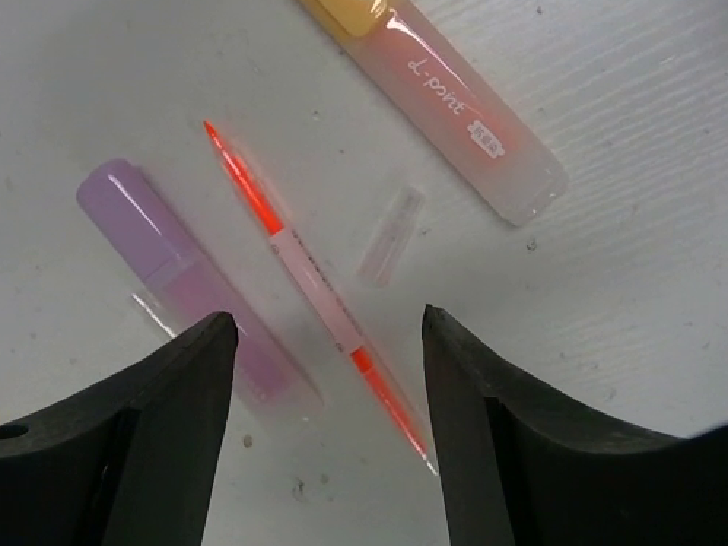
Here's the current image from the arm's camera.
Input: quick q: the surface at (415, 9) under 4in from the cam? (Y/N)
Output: N.
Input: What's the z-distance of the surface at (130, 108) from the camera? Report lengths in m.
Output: Roughly 0.199m from the viewpoint.
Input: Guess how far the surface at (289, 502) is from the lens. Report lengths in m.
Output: About 0.229m from the camera.
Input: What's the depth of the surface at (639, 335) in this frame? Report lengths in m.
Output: Looks like 0.188m.
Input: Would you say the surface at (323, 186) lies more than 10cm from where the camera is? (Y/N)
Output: Y.
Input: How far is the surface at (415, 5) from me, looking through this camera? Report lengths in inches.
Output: 6.8in, roughly.
